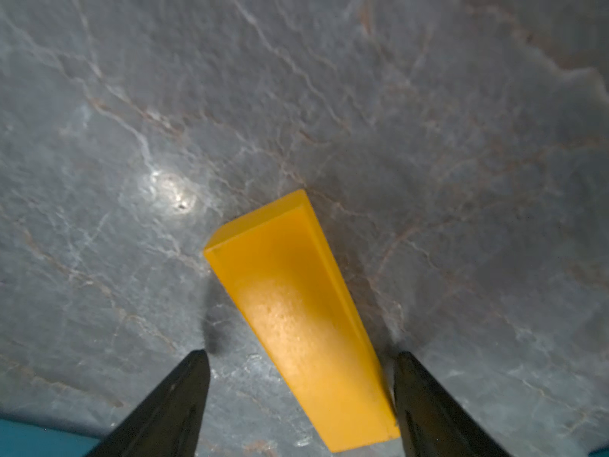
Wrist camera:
Distance from the fingertips to the teal block near column 4, row 438: 14.4 centimetres.
For the TCP to aim directly at the orange block near column 268, row 254, the required in-plane correction is 0.8 centimetres to the left and 5.1 centimetres up.
